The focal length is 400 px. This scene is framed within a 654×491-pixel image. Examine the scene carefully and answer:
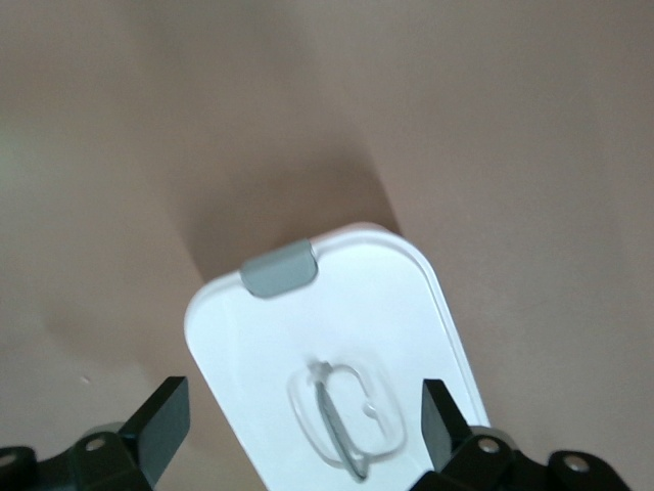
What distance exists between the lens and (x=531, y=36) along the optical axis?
397mm

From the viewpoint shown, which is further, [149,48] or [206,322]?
[149,48]

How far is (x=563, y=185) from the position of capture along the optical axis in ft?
1.44

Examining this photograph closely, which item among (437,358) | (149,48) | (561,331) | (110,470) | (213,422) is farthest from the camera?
(213,422)

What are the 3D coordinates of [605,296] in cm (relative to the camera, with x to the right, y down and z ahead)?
(33.1, 5.6, 47.2)

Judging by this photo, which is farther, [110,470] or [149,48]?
[149,48]

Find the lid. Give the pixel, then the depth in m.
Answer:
(255, 349), 0.359 m

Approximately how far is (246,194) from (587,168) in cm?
38.5

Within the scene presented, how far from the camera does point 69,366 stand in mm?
581

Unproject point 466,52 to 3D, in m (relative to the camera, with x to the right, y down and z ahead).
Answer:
(0.141, -0.204, 0.407)

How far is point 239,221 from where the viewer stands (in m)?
0.49

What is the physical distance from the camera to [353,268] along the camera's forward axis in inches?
12.76

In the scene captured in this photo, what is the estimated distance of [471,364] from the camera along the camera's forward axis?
51.6cm

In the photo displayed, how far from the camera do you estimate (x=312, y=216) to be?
0.48m

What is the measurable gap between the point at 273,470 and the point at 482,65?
0.47 metres

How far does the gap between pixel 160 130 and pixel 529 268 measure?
1.529 feet

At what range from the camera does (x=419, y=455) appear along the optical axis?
381mm

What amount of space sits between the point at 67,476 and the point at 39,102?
51.8 cm
